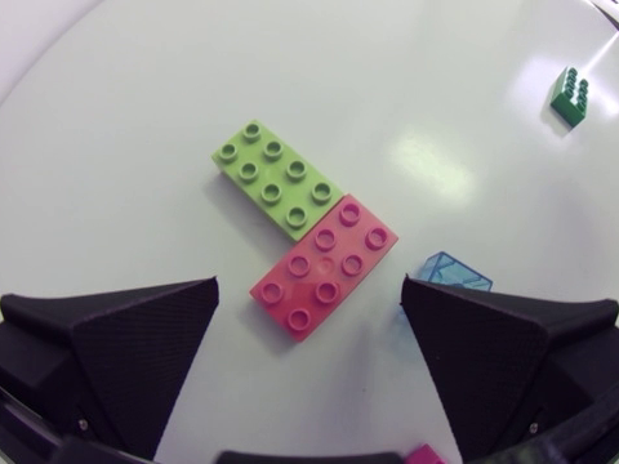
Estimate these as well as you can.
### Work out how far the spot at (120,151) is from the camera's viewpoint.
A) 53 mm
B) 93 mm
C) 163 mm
C

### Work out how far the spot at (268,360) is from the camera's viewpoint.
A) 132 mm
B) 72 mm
A

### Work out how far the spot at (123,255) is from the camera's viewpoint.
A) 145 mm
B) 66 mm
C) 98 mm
A

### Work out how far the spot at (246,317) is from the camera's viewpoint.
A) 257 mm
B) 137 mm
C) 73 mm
B

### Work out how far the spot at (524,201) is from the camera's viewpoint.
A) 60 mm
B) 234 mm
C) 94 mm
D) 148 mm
D

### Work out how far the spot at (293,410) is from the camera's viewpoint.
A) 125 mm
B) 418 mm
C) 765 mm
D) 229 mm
A

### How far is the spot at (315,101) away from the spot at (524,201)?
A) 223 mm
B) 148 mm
B

